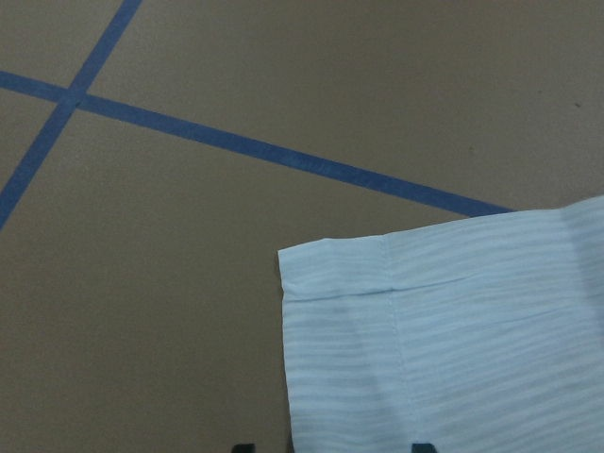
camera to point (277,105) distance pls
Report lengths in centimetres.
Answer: Approximately 23.1 cm.
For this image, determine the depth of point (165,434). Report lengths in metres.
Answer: It's roughly 0.168 m from the lens.
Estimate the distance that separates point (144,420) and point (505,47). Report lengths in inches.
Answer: Somewhere around 10.5 in.
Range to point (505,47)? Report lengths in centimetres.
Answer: Point (505,47) sits about 25.4 cm away.
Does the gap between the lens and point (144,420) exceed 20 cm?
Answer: No
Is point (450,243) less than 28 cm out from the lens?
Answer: Yes
